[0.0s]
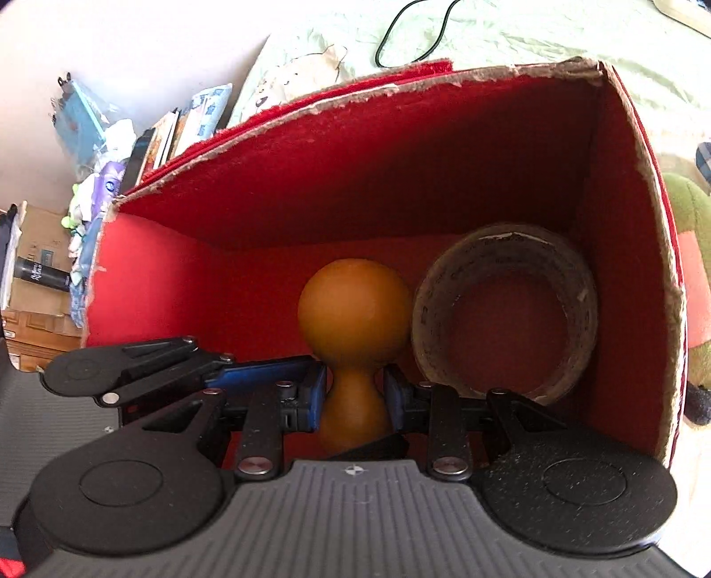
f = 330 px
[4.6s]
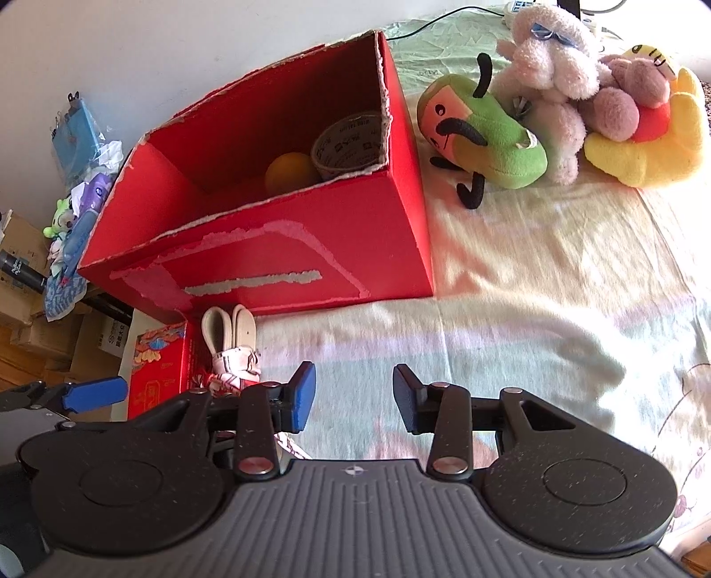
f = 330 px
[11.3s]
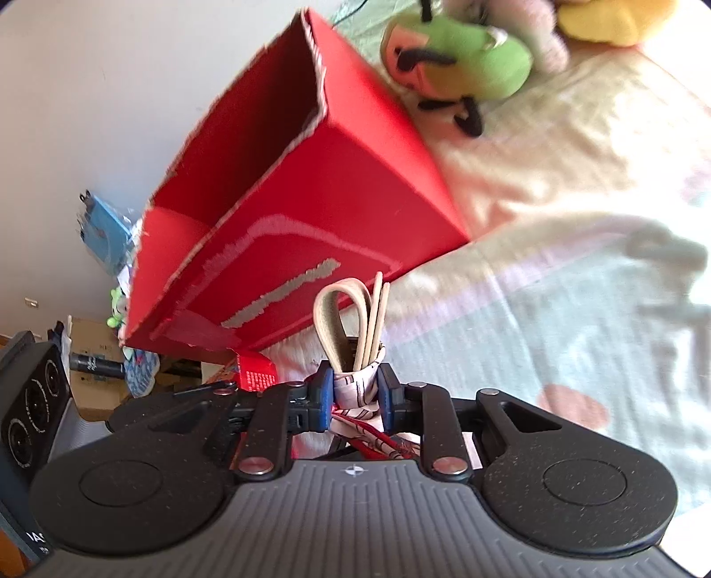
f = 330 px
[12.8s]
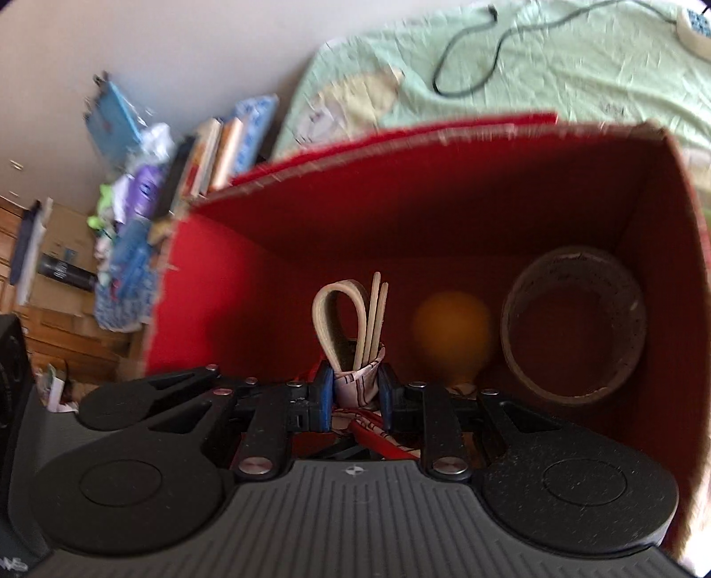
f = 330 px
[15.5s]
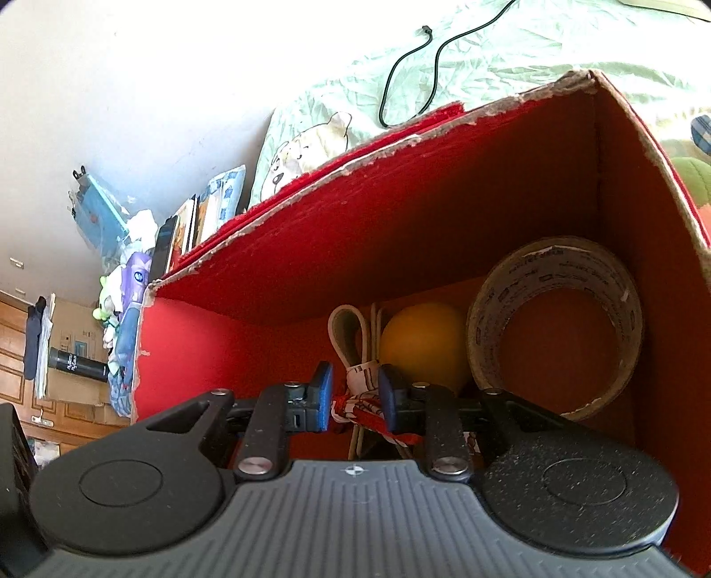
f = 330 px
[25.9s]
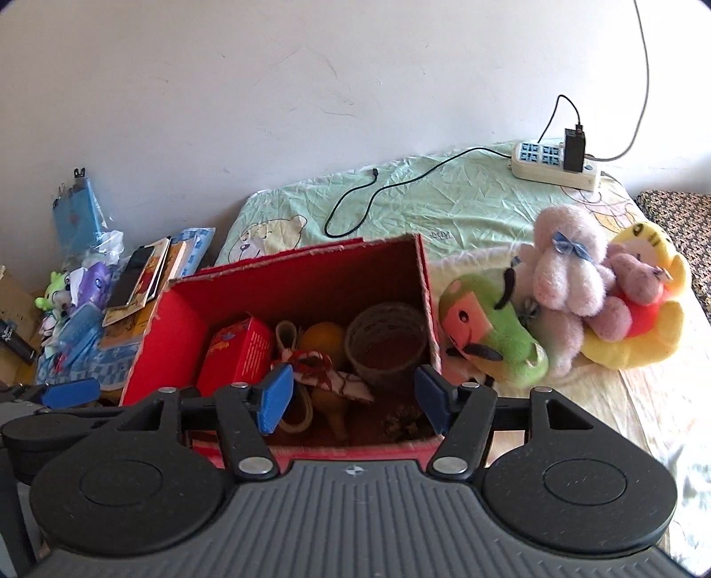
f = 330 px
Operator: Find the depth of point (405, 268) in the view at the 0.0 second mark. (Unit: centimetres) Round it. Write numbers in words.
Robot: Twenty-one centimetres
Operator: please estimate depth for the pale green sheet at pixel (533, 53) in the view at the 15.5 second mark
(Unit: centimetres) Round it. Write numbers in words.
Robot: Twenty-three centimetres
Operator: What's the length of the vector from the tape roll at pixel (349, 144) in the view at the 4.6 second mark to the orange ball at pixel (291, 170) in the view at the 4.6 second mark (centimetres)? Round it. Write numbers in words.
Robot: Seven centimetres
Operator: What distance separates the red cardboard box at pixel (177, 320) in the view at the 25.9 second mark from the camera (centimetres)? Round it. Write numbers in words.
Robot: Thirty-six centimetres
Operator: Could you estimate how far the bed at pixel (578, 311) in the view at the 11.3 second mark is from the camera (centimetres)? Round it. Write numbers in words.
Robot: Fifteen centimetres
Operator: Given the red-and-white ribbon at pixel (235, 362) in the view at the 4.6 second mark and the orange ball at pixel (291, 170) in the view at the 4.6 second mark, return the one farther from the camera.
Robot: The orange ball
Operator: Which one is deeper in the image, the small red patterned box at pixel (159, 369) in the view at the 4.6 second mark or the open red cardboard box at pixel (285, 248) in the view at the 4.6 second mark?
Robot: The small red patterned box
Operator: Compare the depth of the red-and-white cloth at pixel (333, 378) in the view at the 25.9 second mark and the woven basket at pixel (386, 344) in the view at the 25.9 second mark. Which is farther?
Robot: The woven basket
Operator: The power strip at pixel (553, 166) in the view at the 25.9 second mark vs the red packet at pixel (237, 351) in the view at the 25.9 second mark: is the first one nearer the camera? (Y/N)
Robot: N
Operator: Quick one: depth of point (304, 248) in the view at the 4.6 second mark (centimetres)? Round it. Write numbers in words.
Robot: Nineteen centimetres
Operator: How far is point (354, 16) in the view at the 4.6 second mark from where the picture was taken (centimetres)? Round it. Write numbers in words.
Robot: Forty-nine centimetres
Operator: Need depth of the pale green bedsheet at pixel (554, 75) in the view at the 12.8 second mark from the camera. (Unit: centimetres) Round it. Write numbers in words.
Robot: Twenty-four centimetres
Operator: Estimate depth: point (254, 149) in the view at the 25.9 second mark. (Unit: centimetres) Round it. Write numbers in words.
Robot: Sixty-four centimetres
